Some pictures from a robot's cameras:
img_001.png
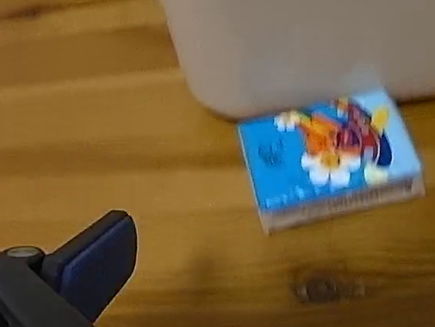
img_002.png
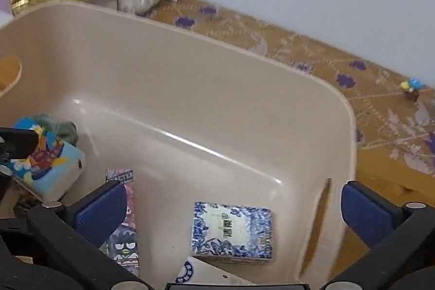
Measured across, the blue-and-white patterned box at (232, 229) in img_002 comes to 6.4 centimeters.
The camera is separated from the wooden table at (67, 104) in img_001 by 29.3 centimeters.
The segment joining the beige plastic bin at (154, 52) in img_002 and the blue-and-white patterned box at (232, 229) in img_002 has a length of 16.3 centimeters.
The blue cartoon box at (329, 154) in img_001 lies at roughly 22.4 centimeters from the camera.
